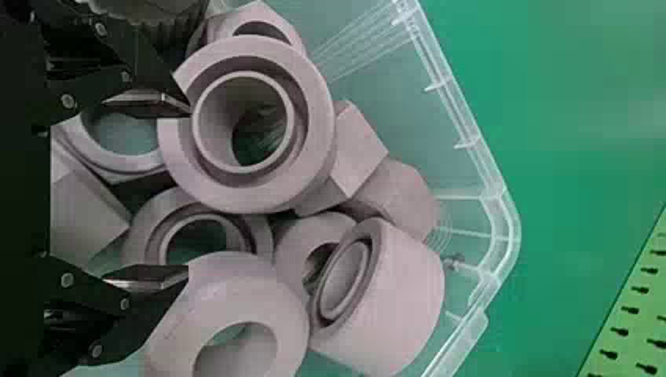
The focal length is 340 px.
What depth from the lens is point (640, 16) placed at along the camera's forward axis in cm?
66.8

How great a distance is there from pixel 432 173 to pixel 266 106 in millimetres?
147

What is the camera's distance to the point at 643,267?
2.148 feet

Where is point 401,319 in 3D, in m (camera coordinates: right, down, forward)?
(0.039, 0.074, 0.196)

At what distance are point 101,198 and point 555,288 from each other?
2.030 feet

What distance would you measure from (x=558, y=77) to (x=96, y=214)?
0.639 metres

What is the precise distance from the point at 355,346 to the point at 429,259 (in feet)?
0.229

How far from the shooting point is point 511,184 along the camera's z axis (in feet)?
1.605

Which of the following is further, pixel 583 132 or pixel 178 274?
pixel 583 132

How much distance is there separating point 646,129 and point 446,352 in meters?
0.763

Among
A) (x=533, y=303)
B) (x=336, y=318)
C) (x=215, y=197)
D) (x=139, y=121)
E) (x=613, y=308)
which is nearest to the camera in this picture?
(x=215, y=197)

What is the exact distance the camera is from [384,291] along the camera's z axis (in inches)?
7.63

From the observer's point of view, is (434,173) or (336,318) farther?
(434,173)

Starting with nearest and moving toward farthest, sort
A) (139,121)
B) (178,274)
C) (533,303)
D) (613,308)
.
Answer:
(178,274)
(139,121)
(533,303)
(613,308)

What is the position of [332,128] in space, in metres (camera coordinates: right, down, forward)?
(-0.001, -0.034, 0.180)

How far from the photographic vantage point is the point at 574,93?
0.563 m

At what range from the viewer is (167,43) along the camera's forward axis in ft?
0.796

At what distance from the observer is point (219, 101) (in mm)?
197

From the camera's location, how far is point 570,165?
22.06 inches

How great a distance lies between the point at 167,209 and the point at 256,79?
0.105 meters

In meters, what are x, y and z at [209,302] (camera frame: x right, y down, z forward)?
(-0.068, 0.060, 0.184)

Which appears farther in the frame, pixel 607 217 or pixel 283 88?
pixel 607 217

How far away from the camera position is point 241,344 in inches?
9.34
